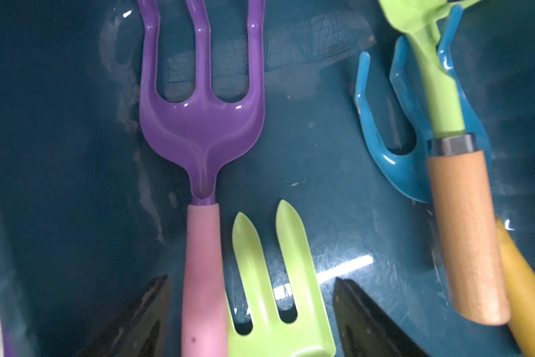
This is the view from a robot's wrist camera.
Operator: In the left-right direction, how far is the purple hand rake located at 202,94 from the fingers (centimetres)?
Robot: Left: 2.7 cm
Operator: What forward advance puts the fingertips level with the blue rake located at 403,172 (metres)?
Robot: 0.054 m
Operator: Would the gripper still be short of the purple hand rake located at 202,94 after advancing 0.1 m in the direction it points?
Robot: No
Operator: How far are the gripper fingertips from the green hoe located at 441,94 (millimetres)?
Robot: 124 mm
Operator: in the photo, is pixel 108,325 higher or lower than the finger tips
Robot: Lower
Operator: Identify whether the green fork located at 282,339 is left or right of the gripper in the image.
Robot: Right
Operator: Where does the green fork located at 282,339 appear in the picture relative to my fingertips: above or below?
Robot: Below
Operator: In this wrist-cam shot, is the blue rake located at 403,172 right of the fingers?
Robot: Yes
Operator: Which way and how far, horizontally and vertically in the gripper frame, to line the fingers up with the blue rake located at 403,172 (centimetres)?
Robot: Right: 9.1 cm and up: 2.1 cm
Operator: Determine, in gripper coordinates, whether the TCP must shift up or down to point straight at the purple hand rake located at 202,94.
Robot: Up
